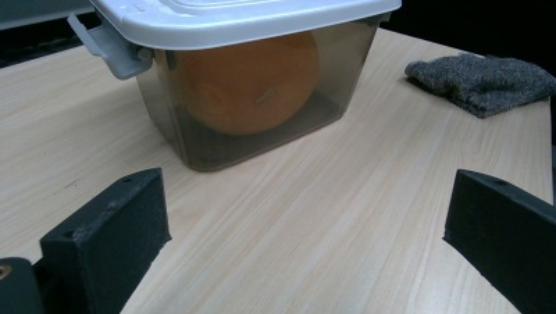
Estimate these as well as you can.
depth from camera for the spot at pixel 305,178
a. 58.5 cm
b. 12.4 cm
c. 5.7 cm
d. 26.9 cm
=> d
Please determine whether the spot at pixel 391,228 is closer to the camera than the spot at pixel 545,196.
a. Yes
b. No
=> a
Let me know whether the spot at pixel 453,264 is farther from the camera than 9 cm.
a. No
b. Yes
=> b
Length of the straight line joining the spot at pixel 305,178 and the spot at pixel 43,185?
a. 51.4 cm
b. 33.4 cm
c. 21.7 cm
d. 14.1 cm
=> c
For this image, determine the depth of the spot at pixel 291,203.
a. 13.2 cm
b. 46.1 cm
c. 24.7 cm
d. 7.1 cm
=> c
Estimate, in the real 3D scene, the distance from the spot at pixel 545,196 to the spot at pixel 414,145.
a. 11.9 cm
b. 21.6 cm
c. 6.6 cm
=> a
